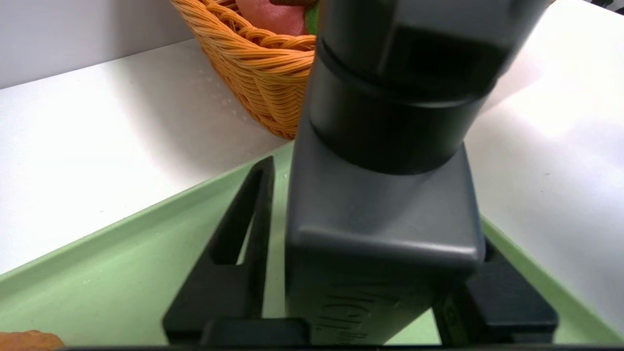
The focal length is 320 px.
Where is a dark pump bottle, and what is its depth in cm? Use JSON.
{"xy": [386, 246], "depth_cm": 5.5}
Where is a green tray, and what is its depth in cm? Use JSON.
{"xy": [91, 293], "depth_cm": 14.0}
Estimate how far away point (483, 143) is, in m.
0.220
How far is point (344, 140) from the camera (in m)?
0.062
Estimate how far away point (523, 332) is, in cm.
7.1
